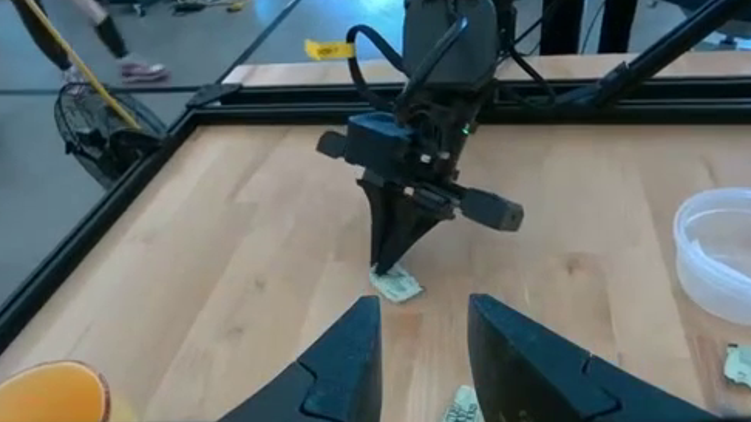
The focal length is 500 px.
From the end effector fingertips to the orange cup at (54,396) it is 261 millimeters.
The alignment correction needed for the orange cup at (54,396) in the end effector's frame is 188 millimeters left and 129 millimeters down.
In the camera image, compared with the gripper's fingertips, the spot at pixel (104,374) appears lower.
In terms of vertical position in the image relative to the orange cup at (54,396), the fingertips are further up.
